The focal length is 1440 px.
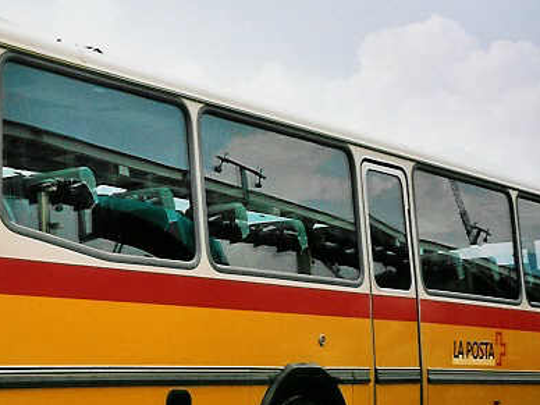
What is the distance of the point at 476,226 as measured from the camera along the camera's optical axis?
37.9 ft

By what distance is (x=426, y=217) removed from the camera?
10810 millimetres

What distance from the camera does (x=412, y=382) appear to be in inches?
404

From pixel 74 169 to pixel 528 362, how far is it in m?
5.84

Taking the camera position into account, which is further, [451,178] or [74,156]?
[451,178]

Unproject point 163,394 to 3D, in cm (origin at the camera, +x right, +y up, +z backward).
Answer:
(-58, -104, -776)

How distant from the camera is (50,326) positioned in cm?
701

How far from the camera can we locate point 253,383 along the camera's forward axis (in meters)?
8.55

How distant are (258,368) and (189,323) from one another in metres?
0.76

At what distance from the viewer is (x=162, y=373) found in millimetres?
7753

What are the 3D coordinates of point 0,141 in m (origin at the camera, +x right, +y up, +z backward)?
(-1.31, 0.30, -6.94)

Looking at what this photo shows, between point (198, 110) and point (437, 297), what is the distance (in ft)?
10.1

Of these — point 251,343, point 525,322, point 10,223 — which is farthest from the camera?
point 525,322

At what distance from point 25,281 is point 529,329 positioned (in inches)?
247

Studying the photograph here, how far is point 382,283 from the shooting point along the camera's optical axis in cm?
1005

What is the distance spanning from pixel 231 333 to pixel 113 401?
1.18 m

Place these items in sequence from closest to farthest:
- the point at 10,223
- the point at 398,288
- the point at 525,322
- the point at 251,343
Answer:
the point at 10,223 < the point at 251,343 < the point at 398,288 < the point at 525,322

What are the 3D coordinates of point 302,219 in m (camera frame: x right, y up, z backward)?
(0.21, -0.11, -9.36)

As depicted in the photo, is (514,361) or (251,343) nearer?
(251,343)

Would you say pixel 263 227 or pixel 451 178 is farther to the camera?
pixel 451 178

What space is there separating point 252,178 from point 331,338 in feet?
4.07

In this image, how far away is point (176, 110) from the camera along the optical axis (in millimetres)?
8307

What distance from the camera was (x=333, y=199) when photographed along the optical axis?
383 inches
